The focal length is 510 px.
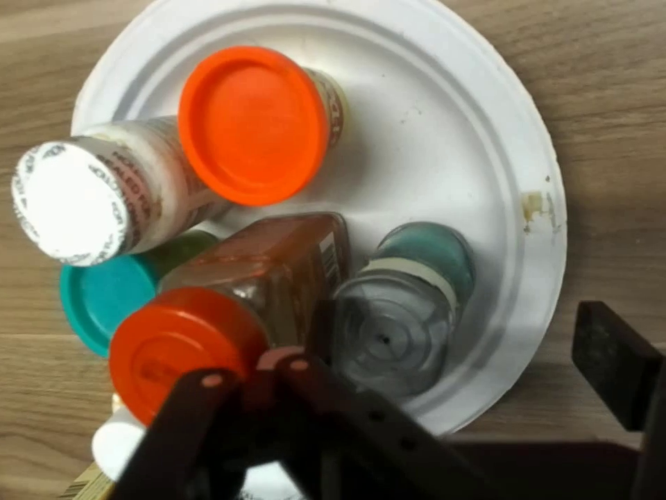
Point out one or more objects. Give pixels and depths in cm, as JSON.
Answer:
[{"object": "red-lidded jar", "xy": [189, 340], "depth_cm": 13.5}, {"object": "green-labelled jar", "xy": [397, 326], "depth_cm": 16.5}, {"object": "white round tray", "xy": [424, 139], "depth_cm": 20.6}]

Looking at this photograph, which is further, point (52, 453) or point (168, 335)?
point (52, 453)

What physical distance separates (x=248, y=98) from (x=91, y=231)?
0.212 ft

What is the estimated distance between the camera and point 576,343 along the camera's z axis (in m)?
0.157

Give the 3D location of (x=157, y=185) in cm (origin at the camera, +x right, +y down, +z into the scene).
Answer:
(-5.7, -2.1, 17.1)

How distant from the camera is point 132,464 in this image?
89 millimetres

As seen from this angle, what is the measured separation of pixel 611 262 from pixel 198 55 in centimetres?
18.8

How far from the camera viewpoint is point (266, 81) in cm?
16.5

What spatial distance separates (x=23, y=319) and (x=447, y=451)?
0.297 meters

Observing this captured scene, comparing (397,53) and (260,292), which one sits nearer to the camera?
(260,292)

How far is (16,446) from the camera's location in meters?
0.343

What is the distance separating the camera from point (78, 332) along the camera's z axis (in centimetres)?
21.9

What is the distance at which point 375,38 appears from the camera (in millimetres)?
186

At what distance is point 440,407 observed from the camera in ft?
0.740

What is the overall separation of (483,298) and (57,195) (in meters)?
0.161

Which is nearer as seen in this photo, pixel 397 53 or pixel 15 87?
pixel 397 53

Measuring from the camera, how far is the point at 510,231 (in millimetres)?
196

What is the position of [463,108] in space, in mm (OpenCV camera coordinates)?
(48, -53, 187)
